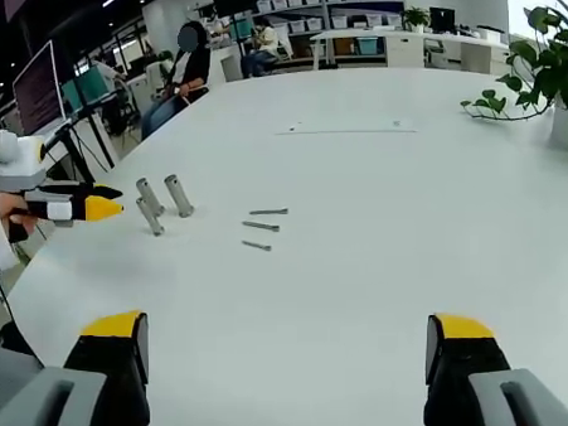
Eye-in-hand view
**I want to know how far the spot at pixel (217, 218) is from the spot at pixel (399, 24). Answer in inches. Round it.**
208 in.

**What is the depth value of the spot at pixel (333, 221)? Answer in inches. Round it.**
13 in.

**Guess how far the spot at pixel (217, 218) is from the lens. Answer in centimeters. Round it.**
37 cm.

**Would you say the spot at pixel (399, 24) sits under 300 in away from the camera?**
Yes.

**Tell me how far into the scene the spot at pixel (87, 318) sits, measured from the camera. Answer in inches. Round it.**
10 in.

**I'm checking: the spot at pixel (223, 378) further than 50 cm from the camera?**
No.

